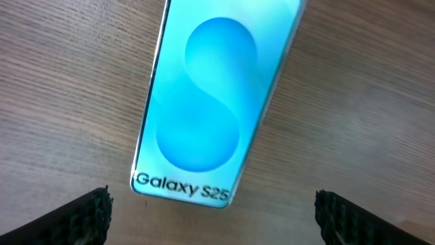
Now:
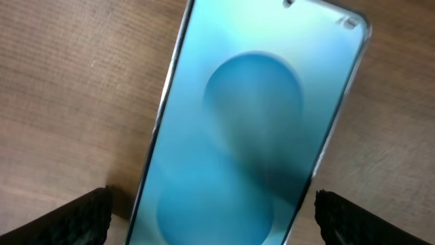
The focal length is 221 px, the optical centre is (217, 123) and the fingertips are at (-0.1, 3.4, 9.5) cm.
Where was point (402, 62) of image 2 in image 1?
[334, 26]
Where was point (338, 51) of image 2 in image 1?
[281, 17]
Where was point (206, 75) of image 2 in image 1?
[187, 34]
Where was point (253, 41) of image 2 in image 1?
[219, 10]
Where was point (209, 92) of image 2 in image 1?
[190, 46]
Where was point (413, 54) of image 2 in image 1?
[343, 20]
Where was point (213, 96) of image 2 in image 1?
[193, 49]
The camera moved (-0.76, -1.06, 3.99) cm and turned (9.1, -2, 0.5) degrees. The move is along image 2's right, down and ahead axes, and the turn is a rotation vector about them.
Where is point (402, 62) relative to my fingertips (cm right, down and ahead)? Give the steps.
In image 1: (334, 26)
Lens distortion: small
Without the rotation = (334, 26) rotated by (-9.1, 2, -0.5) degrees = (337, 63)
Shift in x = 337 − 402 = -65 px
Pixels from centre = 337 − 217 = 120 px
Depth = (focal length × move right − pixels from centre × move ahead) ÷ shift = (221 × (-0.76) − 120 × 3.99) ÷ (-65) = (-167.96 − 478.8) ÷ (-65) = -646.76 ÷ (-65) = 10.0 cm
Right of the camera = (x − centre x) × depth ÷ focal length = (402 − 217) × 10.0 ÷ 221 = 8.4 cm
Down from the camera = (y − centre y) × depth ÷ focal length = (62 − 123) × 10.0 ÷ 221 = -2.8 cm
Offset = (right, down, depth) − fingertips = (8.4, -2.8, 10.0) − (-0.1, 3.4, 9.5) = (8.5, -6.2, 0.5) cm
Is that point where the fingertips would close? no
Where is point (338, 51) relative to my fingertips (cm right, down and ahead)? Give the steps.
In image 1: (281, 17)
Lens distortion: small
Without the rotation = (281, 17) rotated by (-9.1, 2, -0.5) degrees = (285, 56)
Shift in x = 285 − 338 = -53 px
Pixels from centre = 285 − 217 = 68 px
Depth = (focal length × move right − pixels from centre × move ahead) ÷ shift = (221 × (-0.76) − 68 × 3.99) ÷ (-53) = (-167.96 − 271.32) ÷ (-53) = -439.28 ÷ (-53) = 8.3 cm
Right of the camera = (x − centre x) × depth ÷ focal length = (338 − 217) × 8.3 ÷ 221 = 4.5 cm
Down from the camera = (y − centre y) × depth ÷ focal length = (51 − 123) × 8.3 ÷ 221 = -2.7 cm
Offset = (right, down, depth) − fingertips = (4.5, -2.7, 8.3) − (-0.1, 3.4, 9.5) = (4.6, -6.1, -1.2) cm
Is that point where the fingertips would close? no
